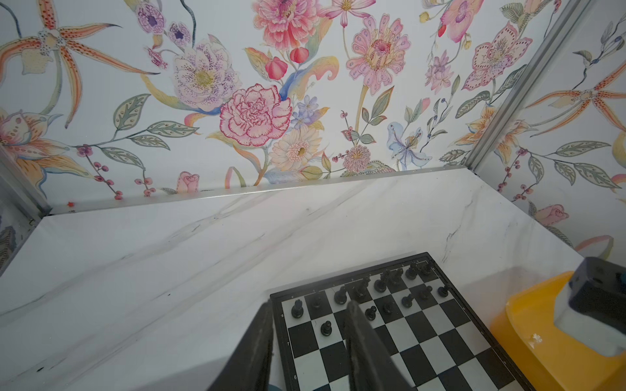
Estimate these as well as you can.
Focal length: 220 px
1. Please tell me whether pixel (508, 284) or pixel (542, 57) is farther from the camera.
Pixel (542, 57) is more distant.
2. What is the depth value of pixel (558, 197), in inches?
Depth: 23.8in.
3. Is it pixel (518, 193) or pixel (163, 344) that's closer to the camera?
It looks like pixel (163, 344) is nearer.
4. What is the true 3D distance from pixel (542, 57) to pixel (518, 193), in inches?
Around 14.1in, point to point.
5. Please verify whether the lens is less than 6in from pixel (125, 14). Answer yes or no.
No.
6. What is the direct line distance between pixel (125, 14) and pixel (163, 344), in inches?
I'd say 17.8in.
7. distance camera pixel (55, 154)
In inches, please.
16.1in or so.
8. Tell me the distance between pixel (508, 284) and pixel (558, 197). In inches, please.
Around 14.6in, point to point.
